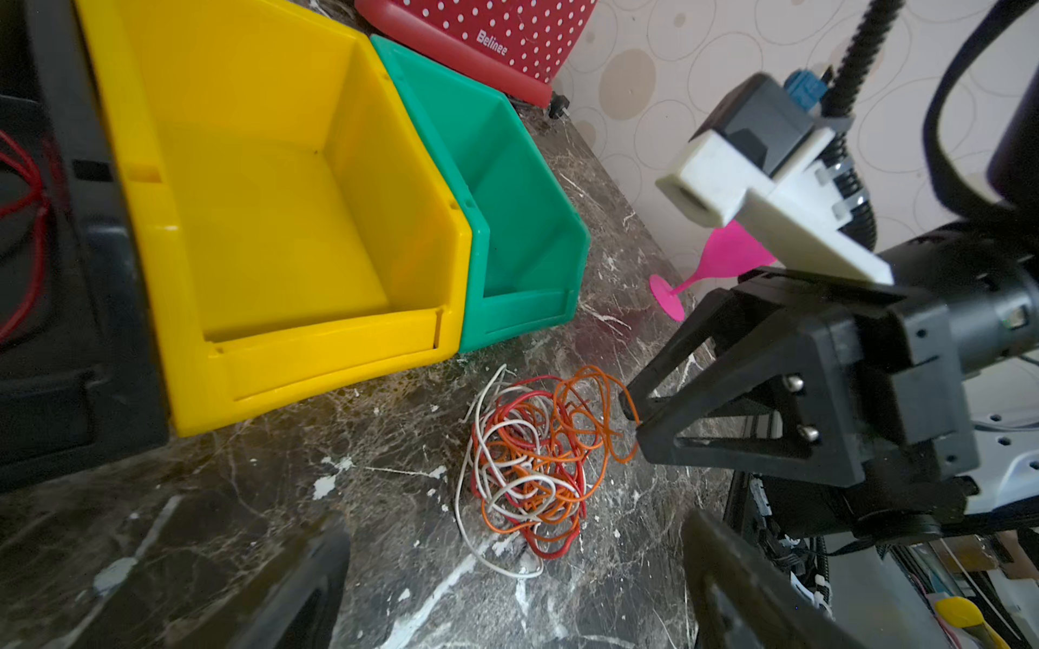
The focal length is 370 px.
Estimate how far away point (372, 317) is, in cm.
16.4
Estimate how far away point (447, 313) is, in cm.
19.0
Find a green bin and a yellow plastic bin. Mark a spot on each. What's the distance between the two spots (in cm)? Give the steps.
Green bin: at (528, 258), depth ≈ 30.6 cm
Yellow plastic bin: at (304, 235), depth ≈ 21.3 cm
Difference in the image plane ≈ 13.4 cm
Depth difference = 30.6 - 21.3 = 9.3 cm
Total distance = √(difference in the image plane² + depth difference²) = √(13.4² + 9.3²) = 16.3 cm
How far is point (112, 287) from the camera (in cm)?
9.5
